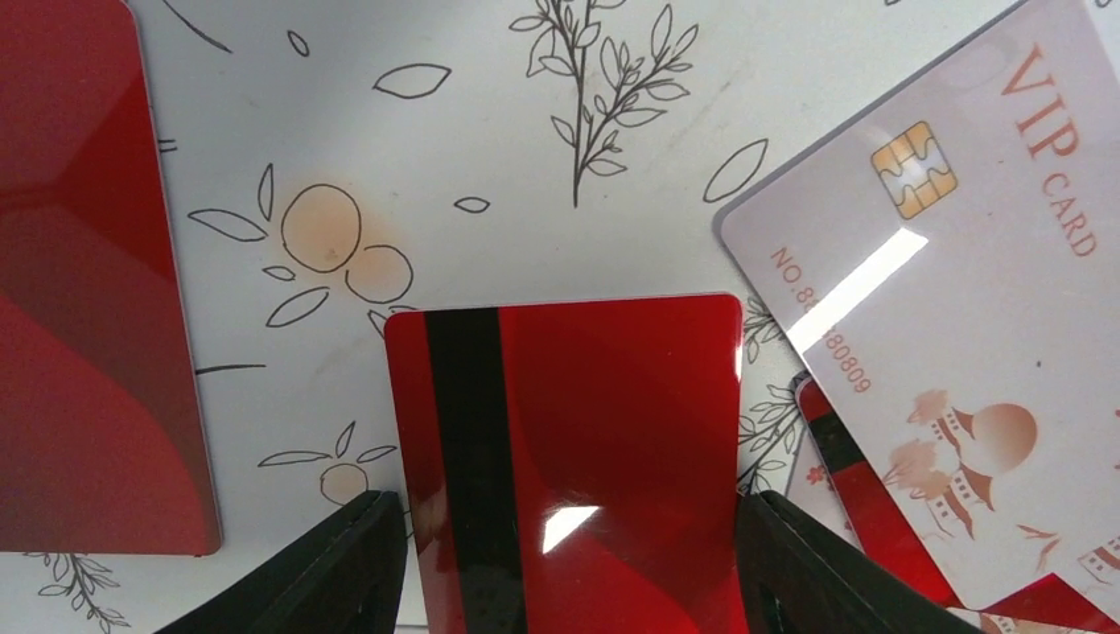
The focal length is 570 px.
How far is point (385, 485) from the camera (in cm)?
9.5
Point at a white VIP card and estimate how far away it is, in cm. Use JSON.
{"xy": [923, 245], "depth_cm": 8.3}
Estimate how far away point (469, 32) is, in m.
0.073
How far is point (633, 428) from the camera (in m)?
0.090
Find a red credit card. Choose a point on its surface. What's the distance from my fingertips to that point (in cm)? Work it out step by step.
Where the fingertips would meet: pixel (573, 522), depth ≈ 9.5 cm
Red credit card: pixel (565, 402), depth ≈ 8.8 cm
Ahead = object depth - fingertip depth = 8.8 - 9.5 = -0.7 cm
Right of the fingertips ≈ -0.1 cm
Down from the fingertips ≈ -2.1 cm
Total distance = √(ahead² + right² + down²) = √((-0.7)² + (-0.1)² + (-2.1)²) = 2.2 cm
